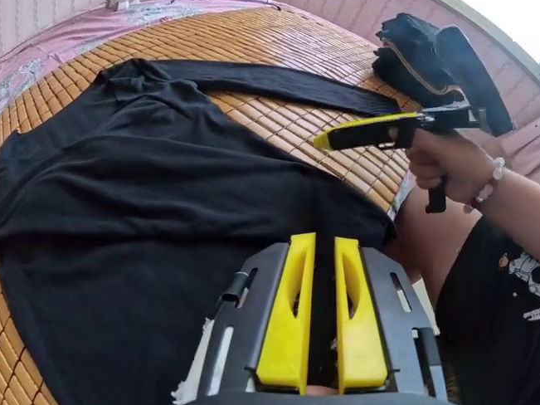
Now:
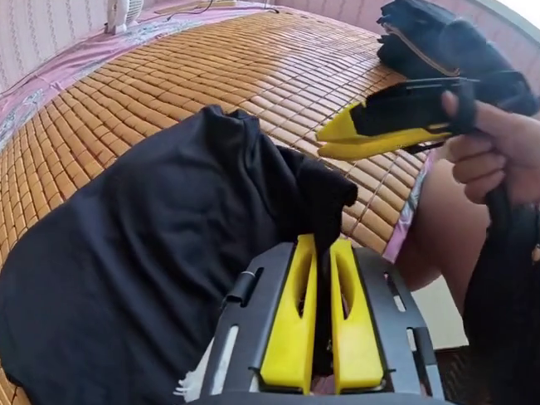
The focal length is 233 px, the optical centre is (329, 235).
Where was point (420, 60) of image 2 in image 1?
[411, 76]
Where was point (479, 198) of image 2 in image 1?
moved
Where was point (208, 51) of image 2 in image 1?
[213, 41]
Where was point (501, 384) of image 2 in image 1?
[463, 362]
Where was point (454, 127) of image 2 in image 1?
moved
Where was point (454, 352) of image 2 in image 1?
hidden
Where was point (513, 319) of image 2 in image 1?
[472, 307]
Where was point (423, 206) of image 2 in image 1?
[401, 210]
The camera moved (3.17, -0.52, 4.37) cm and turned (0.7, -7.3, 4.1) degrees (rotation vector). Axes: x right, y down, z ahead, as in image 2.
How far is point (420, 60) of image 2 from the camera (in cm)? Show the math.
In image 1: (411, 76)
Lens distortion: too large to triangulate
Estimated depth ≈ 49.0 cm
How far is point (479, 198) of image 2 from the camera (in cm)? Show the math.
In image 1: it moved, so can't triangulate
Estimated depth ≈ 16.9 cm
